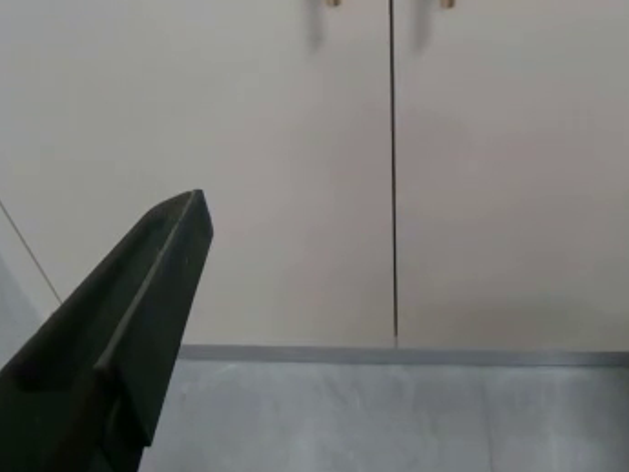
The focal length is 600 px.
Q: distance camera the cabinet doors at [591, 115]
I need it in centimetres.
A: I'd estimate 47.2cm.
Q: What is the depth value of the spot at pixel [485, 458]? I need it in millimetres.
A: The depth is 727mm.
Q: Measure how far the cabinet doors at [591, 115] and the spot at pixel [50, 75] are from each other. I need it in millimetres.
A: Close to 454mm.
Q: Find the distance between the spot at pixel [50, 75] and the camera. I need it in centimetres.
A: Maybe 51.9cm.
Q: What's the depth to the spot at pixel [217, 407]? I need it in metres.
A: Approximately 0.813m.
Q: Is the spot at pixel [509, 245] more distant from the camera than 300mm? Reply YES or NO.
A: YES
